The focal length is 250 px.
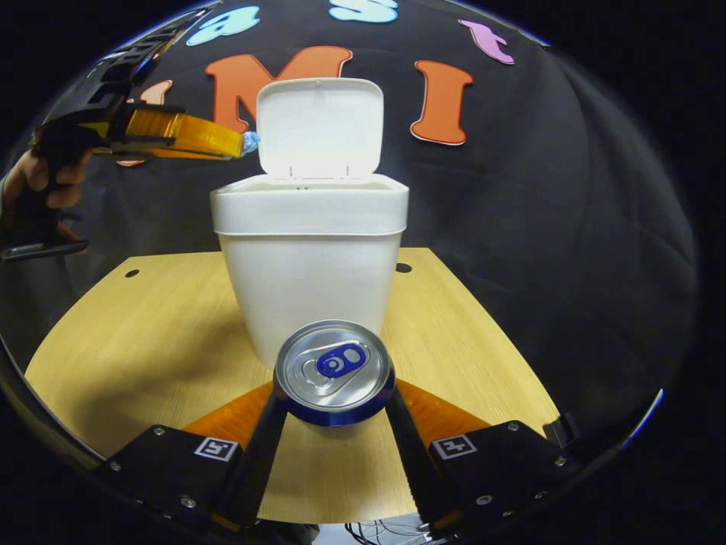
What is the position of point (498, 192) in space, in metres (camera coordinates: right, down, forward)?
(0.383, -0.251, 0.571)

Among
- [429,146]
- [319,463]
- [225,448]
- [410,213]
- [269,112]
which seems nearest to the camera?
[225,448]

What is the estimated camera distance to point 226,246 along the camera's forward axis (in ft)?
0.66

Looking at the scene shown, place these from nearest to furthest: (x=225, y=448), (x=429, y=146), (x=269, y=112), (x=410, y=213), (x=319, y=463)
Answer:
(x=225, y=448), (x=319, y=463), (x=269, y=112), (x=429, y=146), (x=410, y=213)

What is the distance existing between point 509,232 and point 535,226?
84 mm

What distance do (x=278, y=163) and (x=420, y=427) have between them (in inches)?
14.78

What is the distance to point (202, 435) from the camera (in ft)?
0.19

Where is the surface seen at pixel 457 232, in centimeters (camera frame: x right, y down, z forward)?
(28.1, -13.5, 67.7)

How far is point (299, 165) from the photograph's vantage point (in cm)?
31.7

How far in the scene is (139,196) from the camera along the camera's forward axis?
46.6 cm

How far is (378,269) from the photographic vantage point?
22.2 centimetres

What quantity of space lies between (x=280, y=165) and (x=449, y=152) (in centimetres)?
42.2

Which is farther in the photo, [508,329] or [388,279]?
[508,329]

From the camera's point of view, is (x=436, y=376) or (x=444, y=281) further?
(x=444, y=281)

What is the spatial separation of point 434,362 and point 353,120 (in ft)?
1.33

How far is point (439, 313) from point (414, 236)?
1.047 feet

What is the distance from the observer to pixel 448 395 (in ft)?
0.88

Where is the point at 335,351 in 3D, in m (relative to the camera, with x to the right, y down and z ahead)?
(-0.012, 0.040, 0.104)

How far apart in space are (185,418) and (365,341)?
28.3cm

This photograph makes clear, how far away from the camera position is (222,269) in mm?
544

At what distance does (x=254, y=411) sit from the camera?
9.2cm

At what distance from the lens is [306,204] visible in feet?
0.59

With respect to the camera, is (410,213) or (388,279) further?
(410,213)
